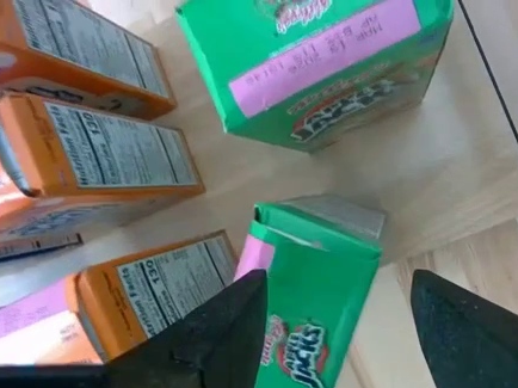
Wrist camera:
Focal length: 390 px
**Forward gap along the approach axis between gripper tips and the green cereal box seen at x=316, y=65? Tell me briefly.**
0.7 inches.

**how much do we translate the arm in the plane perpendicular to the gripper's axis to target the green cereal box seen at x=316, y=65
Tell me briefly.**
Go 0.3 inches left and 2.3 inches up.

